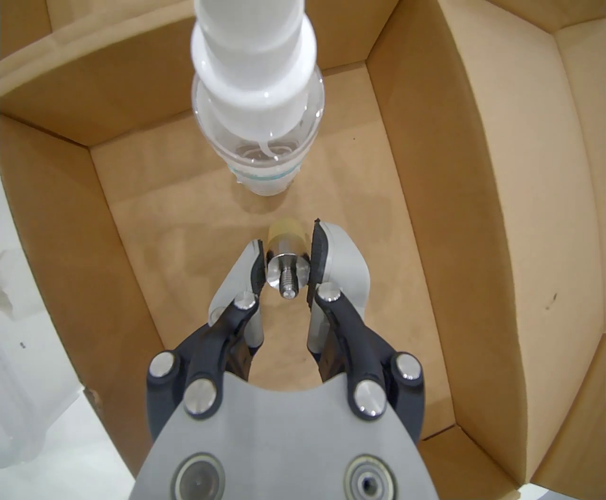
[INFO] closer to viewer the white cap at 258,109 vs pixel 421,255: the white cap at 258,109
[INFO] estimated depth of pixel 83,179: 13.4 cm
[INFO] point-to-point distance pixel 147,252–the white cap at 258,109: 14.8 cm
